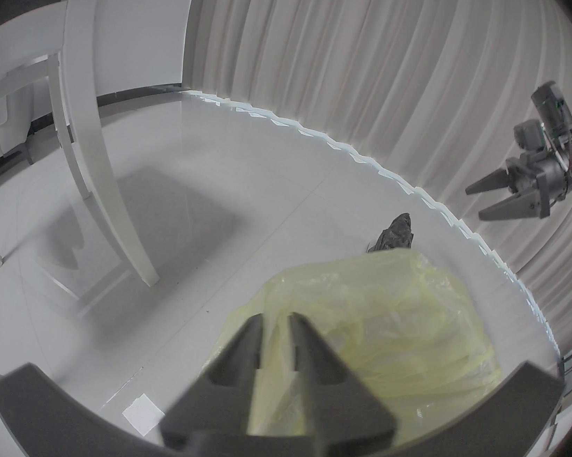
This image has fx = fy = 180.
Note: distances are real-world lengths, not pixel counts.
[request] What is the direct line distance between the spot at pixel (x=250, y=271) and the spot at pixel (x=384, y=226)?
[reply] That's roughly 52.1cm.
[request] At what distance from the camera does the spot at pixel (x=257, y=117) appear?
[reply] It's roughly 117.0cm from the lens.
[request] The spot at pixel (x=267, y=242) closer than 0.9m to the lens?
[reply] yes
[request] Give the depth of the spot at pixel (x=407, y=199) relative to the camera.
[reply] I'd estimate 88.9cm.
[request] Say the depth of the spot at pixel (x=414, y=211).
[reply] 82.1cm from the camera.
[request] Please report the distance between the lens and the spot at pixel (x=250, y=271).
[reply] The depth is 36.2cm.
